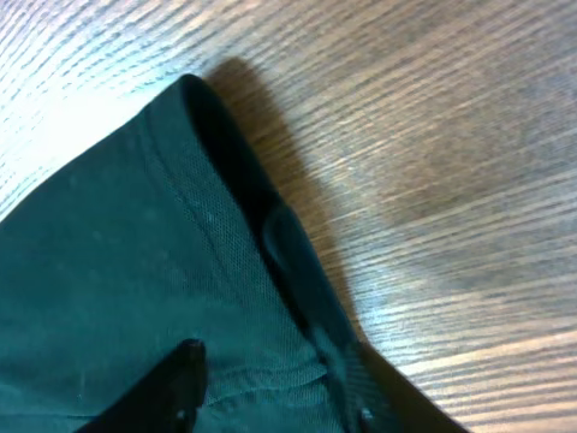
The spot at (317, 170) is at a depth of 0.115 m.
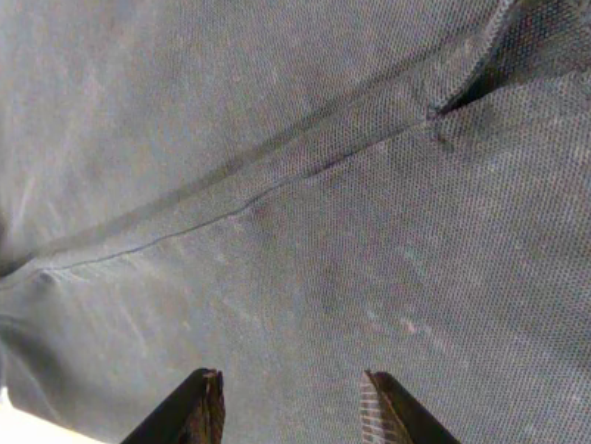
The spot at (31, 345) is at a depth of 0.335 m.
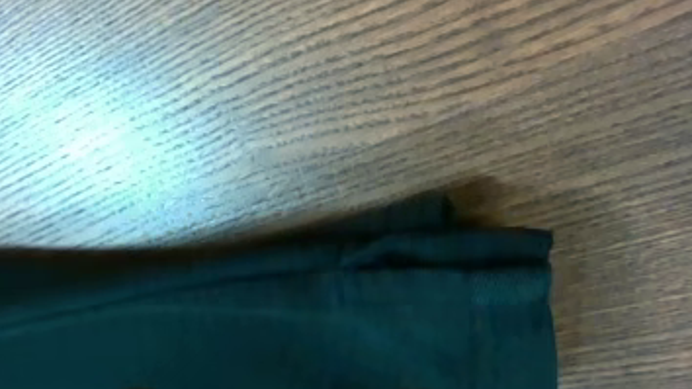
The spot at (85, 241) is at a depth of 0.209 m.
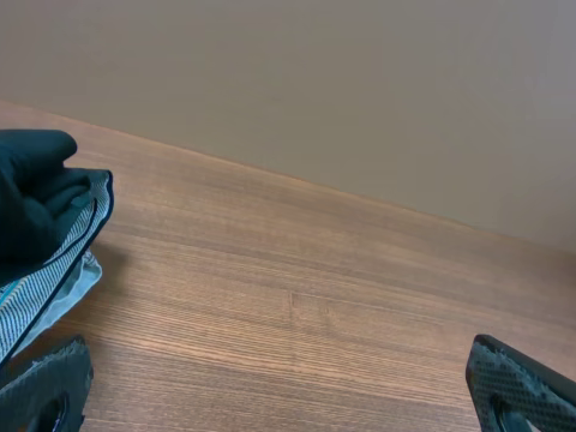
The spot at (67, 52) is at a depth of 0.515 m.
